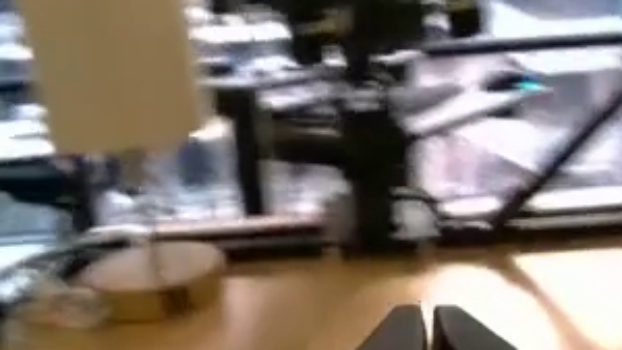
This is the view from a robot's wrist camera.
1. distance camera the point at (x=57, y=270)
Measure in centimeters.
78.2
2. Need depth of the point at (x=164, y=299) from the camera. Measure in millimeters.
655
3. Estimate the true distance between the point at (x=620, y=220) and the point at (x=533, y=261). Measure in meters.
0.142
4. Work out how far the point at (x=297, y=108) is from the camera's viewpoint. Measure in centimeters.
132.4
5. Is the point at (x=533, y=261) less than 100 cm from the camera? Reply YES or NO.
YES.
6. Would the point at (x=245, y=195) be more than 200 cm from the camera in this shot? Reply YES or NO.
NO.
